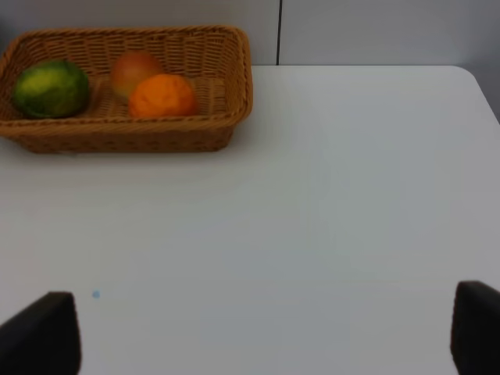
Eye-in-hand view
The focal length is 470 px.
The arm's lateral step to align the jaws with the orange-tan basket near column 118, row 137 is 14 centimetres to the left.
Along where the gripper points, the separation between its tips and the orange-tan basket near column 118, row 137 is 39 centimetres.
